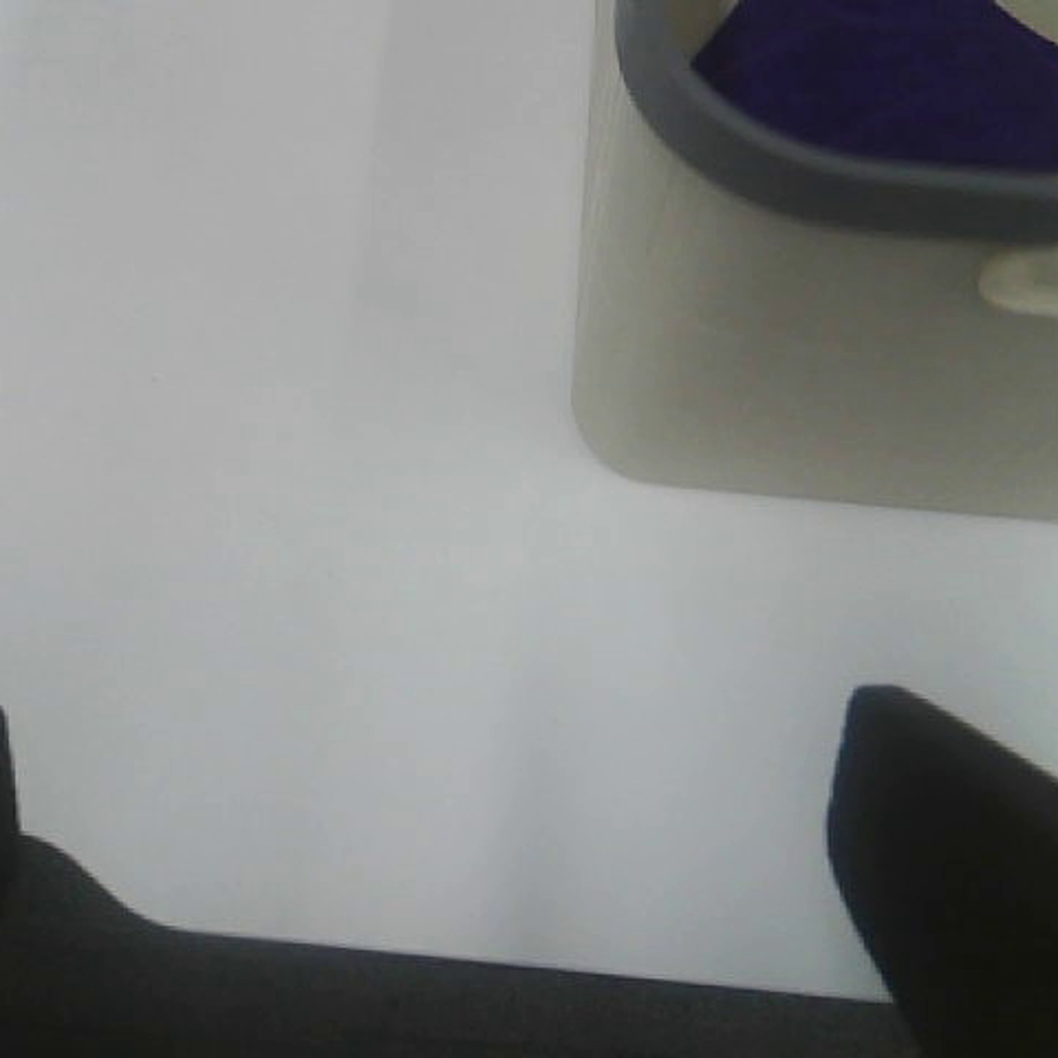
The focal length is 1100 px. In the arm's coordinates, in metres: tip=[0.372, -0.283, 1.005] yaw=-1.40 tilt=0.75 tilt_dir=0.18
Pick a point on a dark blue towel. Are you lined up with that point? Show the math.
Dark blue towel: pixel (913, 76)
Where the gripper would land if lowered vertically: (407, 886)
Offset right in the image: about 0.212 m
Offset up in the image: about 0.317 m
Image right, in the arm's axes = (cos(yaw), sin(yaw)) = (cos(-1.40), sin(-1.40)) = (0.170, -0.985)
Image up, in the arm's axes = (-sin(yaw), cos(yaw)) = (0.985, 0.170)
Move = offset right * image right + offset up * image up = 0.212 * (0.170, -0.985) + 0.317 * (0.985, 0.170) = (0.348, -0.155) m
Goal = tip + move = (0.372, -0.283) + (0.348, -0.155) = (0.720, -0.438) m
Length of the move = sqrt(0.348^2 + (-0.155)^2) = 0.381 m
Lined up (within 0.02 m)? 0.381 >= 0.02, so no
